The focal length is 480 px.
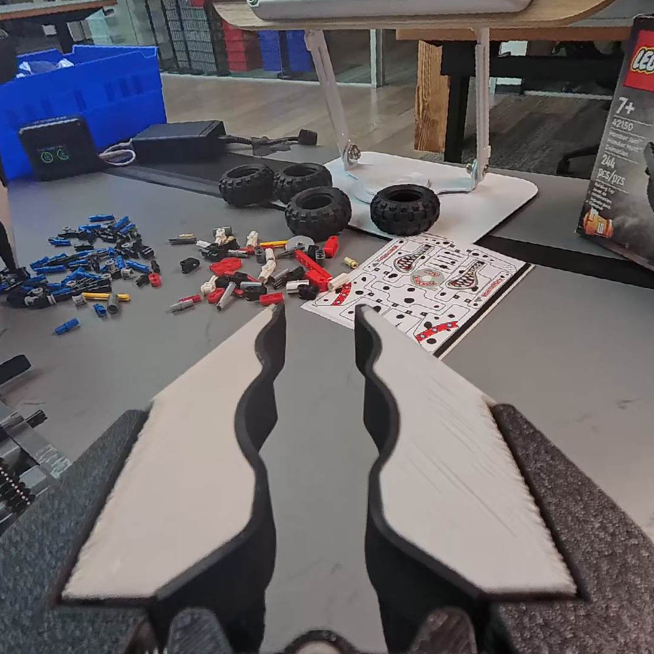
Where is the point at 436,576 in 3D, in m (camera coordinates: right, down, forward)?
(0.015, 0.034, 0.064)

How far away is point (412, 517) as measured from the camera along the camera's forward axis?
0.071 meters

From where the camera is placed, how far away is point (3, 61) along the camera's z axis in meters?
0.280

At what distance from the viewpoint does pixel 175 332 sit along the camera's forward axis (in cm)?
32.3

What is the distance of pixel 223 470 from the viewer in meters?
0.079

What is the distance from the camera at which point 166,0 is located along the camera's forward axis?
4939mm

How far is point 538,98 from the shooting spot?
3388mm

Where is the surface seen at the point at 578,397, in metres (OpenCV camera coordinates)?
(0.129, 0.038, 0.247)

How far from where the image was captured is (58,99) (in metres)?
0.626

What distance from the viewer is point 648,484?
0.204m

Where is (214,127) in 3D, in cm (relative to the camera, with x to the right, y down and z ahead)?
(-14.3, -24.7, 62.9)

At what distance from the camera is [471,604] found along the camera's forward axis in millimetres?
61
